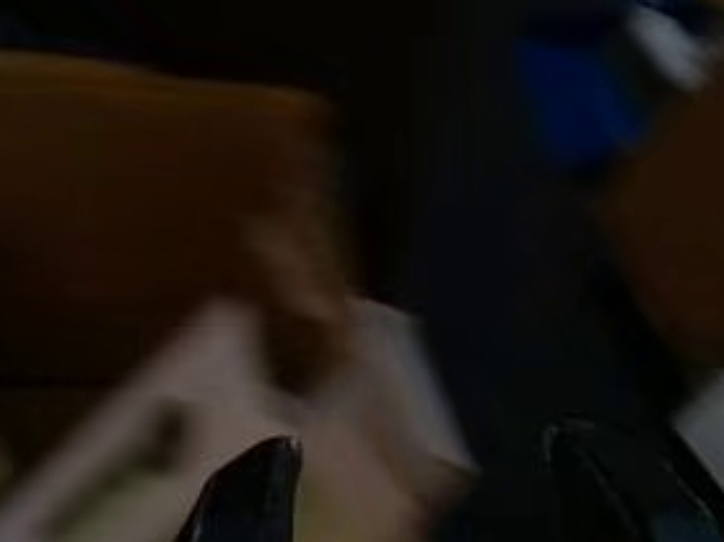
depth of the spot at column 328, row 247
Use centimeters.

31.1

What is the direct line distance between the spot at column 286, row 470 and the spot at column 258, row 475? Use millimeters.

3

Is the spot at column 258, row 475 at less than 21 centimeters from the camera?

Yes

